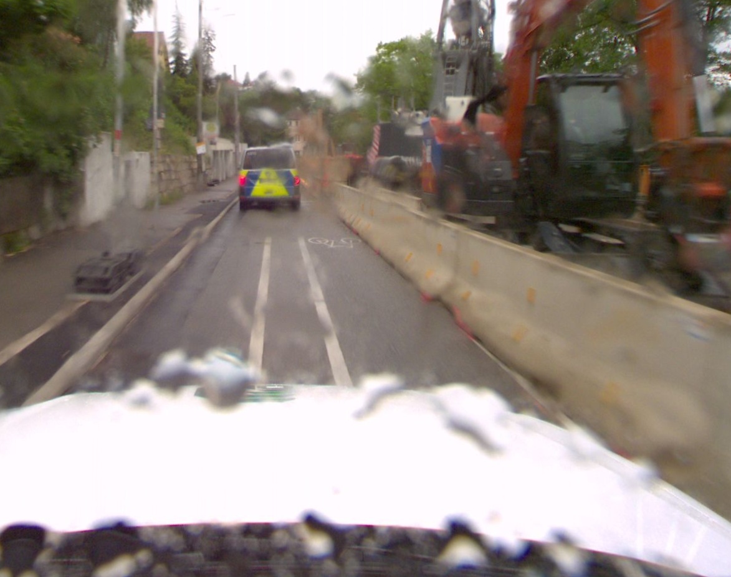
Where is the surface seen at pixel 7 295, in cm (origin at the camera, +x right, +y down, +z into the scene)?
(-375, 15, 589)

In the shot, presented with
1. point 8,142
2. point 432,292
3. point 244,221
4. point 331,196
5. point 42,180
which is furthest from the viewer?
point 331,196

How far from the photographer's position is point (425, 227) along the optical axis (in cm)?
800

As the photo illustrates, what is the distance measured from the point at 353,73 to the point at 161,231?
130ft

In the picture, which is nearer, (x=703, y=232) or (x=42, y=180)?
(x=703, y=232)

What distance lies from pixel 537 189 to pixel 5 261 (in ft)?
23.8

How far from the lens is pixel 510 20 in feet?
26.0

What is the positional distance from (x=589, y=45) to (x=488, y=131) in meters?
23.7

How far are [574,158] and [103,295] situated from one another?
612 centimetres

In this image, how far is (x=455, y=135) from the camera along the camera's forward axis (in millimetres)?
9390

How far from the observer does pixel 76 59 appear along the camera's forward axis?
21688 mm

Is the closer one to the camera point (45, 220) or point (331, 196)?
point (45, 220)

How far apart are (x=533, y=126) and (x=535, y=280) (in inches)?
209

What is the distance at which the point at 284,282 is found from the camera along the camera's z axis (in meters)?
7.54

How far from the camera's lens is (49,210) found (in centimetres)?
923

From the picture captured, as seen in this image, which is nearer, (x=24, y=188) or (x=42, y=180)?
(x=24, y=188)

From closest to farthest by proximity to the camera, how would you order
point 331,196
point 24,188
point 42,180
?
point 24,188 → point 42,180 → point 331,196

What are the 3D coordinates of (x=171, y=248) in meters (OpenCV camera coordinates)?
(-3.10, -0.57, 9.32)

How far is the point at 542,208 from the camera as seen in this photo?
8.79 metres

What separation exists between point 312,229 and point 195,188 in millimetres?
16167

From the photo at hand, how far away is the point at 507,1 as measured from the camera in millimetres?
7581

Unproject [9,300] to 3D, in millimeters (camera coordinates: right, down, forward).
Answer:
(-3550, 191, 5610)

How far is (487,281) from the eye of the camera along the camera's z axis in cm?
583
